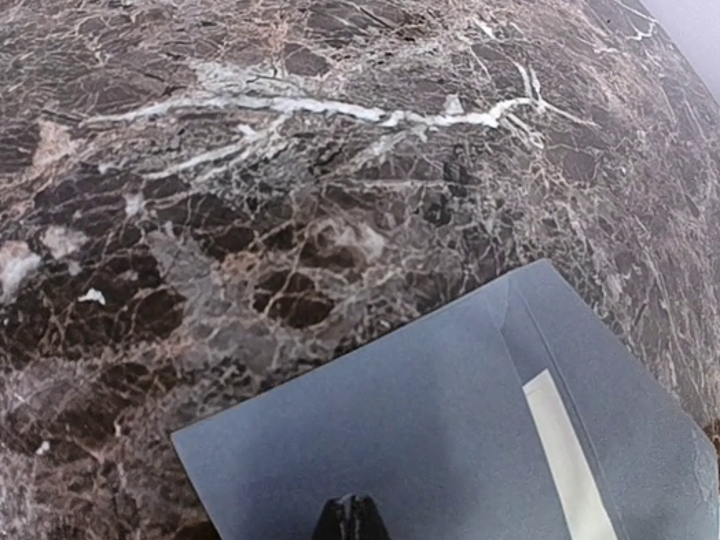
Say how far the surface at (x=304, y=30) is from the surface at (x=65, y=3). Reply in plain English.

Close to 8.6 cm.

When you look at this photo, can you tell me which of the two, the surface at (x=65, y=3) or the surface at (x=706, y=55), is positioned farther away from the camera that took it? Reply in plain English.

That would be the surface at (x=706, y=55).

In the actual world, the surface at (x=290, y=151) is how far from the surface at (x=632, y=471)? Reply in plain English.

The distance is about 15.8 cm.

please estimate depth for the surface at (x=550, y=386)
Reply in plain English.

I'd estimate 13.7 cm.

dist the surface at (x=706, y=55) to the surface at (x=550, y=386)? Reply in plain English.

That's roughly 53.3 cm.

